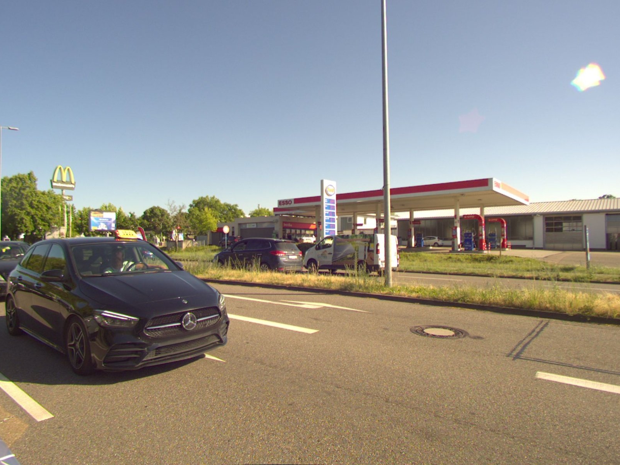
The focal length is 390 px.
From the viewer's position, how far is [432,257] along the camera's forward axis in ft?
103

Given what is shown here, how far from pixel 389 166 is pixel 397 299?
3.25m

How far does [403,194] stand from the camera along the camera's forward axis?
3636 cm

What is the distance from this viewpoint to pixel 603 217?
46881 millimetres

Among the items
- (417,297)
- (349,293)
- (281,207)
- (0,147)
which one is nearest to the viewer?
(417,297)

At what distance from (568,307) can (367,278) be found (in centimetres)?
425

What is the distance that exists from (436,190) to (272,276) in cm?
2604

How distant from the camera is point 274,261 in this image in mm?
14703

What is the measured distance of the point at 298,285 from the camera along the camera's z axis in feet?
36.0

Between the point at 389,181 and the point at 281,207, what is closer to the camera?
the point at 389,181

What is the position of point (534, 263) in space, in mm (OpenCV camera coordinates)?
(14761, 1975, 26741)

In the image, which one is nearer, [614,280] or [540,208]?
[614,280]

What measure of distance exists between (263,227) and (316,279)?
46191mm

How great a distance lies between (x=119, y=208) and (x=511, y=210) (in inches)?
2519

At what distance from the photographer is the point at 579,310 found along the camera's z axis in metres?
7.34

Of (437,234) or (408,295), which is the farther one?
(437,234)

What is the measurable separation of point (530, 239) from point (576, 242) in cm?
461

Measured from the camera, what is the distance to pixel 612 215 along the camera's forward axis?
46667 millimetres

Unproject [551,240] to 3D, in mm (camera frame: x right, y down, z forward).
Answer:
(29630, 998, 49985)

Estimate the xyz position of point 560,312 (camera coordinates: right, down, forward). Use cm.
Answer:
(446, 139, 728)

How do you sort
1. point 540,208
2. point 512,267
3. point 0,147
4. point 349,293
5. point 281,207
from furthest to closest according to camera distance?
point 540,208 → point 281,207 → point 0,147 → point 512,267 → point 349,293

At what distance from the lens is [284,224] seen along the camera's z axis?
55805 millimetres

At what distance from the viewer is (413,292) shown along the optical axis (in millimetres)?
9179
